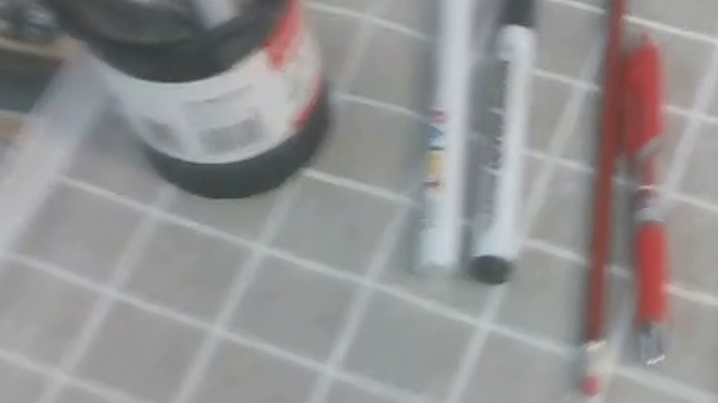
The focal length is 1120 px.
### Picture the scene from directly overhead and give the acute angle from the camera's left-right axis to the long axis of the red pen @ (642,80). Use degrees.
About 85°

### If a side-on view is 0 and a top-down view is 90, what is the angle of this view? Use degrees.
About 59°

